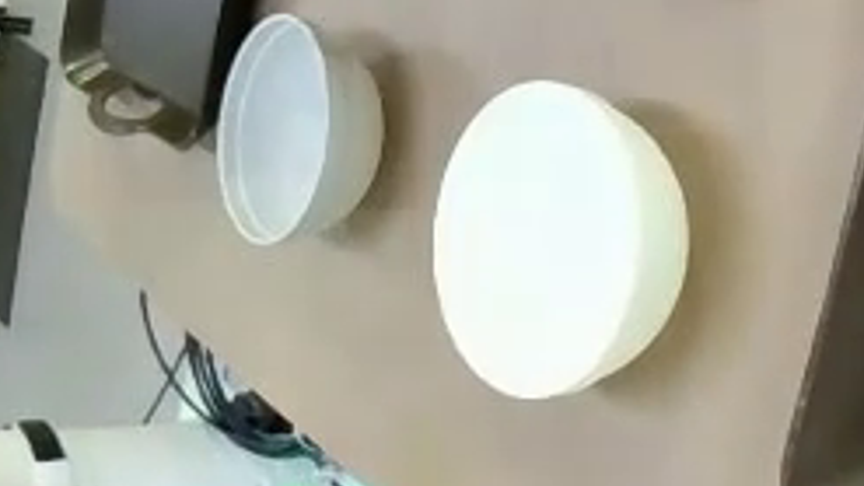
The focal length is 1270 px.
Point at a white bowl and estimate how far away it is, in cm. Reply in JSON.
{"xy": [557, 204], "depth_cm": 45.5}
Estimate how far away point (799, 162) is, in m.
0.411
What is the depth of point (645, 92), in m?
0.474
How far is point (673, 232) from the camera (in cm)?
41.9
